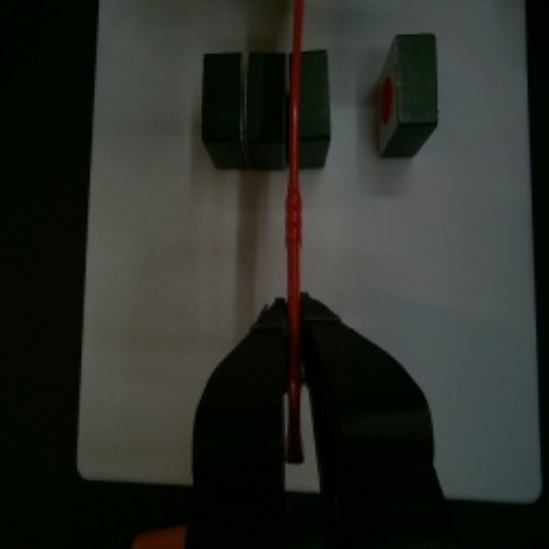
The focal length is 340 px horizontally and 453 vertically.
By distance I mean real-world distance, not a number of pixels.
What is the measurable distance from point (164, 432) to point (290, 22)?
0.595ft

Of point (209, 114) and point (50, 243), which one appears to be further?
point (50, 243)

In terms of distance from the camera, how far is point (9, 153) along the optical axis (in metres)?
0.19

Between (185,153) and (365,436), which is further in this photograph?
(185,153)

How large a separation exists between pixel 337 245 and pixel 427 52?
0.08 metres

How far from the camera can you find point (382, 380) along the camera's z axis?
7.9 cm

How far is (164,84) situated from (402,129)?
0.13 metres

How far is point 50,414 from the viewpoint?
0.604ft

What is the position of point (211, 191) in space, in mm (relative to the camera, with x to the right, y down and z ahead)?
(-36, -34, 183)

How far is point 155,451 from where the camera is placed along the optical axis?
18.0 centimetres

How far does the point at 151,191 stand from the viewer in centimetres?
18.5

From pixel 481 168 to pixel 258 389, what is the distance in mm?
161

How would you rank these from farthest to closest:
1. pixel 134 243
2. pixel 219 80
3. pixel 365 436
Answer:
pixel 134 243
pixel 219 80
pixel 365 436

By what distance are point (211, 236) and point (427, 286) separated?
117 mm

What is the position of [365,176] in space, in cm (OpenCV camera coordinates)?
(4.7, -3.9, 17.9)

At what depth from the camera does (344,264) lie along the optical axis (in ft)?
0.58

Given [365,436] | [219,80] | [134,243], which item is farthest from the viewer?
[134,243]

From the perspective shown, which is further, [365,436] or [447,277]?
[447,277]

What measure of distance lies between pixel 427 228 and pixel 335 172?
0.05 m

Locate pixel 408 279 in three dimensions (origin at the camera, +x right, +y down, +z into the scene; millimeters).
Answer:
(69, 2, 176)

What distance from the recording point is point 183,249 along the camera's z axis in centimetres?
18.3

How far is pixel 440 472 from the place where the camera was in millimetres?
172

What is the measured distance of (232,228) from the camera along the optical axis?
0.597 ft
